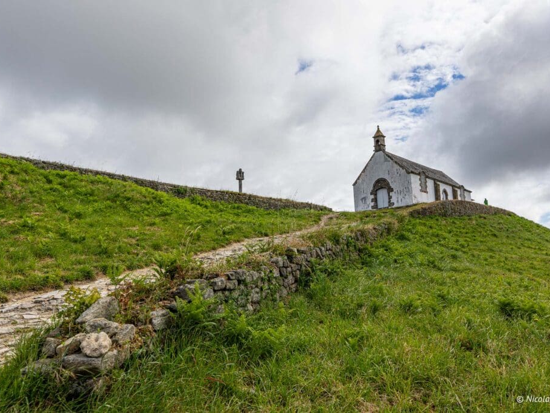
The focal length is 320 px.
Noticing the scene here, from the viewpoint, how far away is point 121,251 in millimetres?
9024

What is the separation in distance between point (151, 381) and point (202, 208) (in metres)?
14.0

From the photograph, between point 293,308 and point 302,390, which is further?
point 293,308

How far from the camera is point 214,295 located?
15.2 feet

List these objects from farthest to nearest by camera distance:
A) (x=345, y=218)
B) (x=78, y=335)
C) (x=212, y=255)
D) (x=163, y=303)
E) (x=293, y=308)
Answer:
(x=345, y=218)
(x=212, y=255)
(x=293, y=308)
(x=163, y=303)
(x=78, y=335)

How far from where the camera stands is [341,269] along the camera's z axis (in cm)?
823

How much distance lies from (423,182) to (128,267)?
2777 centimetres

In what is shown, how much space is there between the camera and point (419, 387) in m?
3.55

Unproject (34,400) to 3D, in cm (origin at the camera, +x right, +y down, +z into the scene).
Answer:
(-205, 165, 279)

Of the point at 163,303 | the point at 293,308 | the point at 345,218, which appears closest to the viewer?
the point at 163,303

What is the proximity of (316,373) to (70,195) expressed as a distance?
505 inches

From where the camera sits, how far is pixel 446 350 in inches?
165

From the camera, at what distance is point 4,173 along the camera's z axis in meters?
12.7

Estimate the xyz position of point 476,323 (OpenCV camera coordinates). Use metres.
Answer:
(3.16, 1.84, 5.00)

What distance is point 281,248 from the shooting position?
23.1 feet

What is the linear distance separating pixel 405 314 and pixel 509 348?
1510mm

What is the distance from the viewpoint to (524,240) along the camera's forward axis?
1809 cm

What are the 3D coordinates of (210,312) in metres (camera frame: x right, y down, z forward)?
(-0.87, 1.43, 4.36)

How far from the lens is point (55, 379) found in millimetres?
2880

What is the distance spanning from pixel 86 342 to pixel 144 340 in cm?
68

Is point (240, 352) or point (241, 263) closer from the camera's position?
point (240, 352)

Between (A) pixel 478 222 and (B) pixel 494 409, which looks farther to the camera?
(A) pixel 478 222

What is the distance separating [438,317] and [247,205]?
15.9 metres
